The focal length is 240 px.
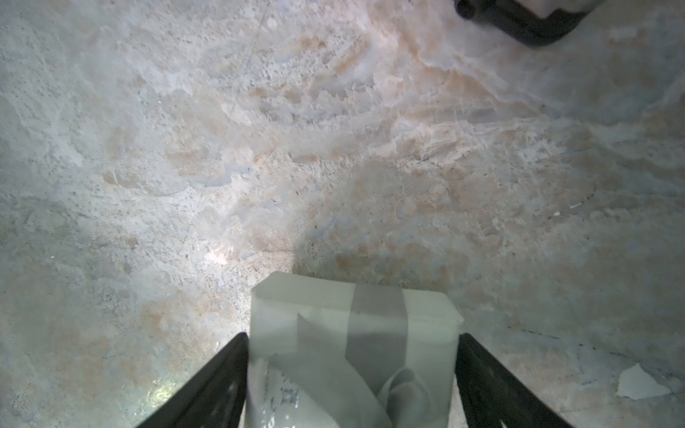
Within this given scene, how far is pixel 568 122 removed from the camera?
0.105 metres

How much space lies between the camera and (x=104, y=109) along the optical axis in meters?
0.125

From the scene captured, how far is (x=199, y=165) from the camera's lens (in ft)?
0.398

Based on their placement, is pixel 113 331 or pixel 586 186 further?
pixel 113 331

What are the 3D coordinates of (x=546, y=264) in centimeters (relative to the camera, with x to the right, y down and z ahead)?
(8.9, 2.2, 10.8)

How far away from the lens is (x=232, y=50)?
0.117m

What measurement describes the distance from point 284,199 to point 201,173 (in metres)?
0.045

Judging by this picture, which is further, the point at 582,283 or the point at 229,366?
the point at 582,283

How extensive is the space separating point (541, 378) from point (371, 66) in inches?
6.09

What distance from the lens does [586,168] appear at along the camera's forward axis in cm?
10.5

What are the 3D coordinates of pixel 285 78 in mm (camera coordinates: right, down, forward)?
(-30, -60, 115)

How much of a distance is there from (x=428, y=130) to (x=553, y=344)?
0.107 metres

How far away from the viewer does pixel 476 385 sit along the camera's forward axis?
0.084 metres

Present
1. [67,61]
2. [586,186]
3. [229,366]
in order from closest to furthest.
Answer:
1. [229,366]
2. [586,186]
3. [67,61]

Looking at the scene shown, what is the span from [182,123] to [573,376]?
0.217 m

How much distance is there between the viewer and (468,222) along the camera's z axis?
0.362ft

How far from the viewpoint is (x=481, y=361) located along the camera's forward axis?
0.081 metres
